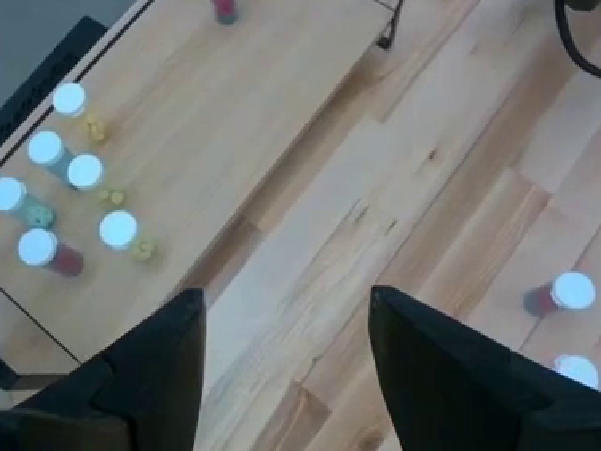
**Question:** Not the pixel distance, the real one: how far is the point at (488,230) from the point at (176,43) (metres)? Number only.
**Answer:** 0.324

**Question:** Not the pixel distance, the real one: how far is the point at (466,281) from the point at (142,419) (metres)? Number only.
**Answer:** 0.422

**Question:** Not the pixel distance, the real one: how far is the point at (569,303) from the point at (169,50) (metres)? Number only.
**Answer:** 0.385

